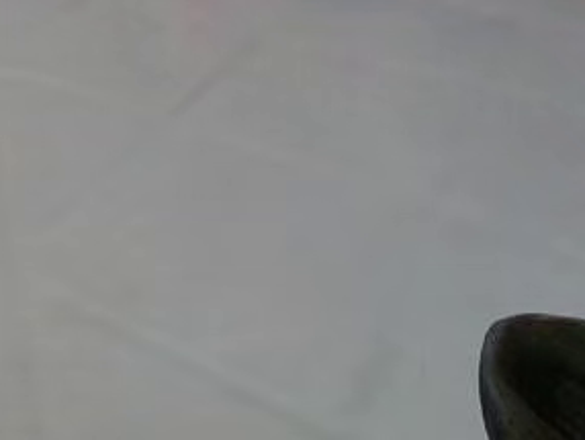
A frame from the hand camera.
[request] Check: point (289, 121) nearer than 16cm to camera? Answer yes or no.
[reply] No
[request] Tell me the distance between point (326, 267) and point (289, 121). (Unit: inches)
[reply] Measured in 3D, the distance from point (326, 267) to point (289, 121) is 4.0in.
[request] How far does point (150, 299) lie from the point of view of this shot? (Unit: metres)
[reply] From the viewpoint of this photo, point (150, 299) is 0.237m away.
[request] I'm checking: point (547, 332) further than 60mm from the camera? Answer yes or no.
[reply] Yes
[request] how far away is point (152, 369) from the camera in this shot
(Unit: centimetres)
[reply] Point (152, 369) sits 21.3cm from the camera.
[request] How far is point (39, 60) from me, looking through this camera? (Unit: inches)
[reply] From the lens, point (39, 60) is about 15.0in away.
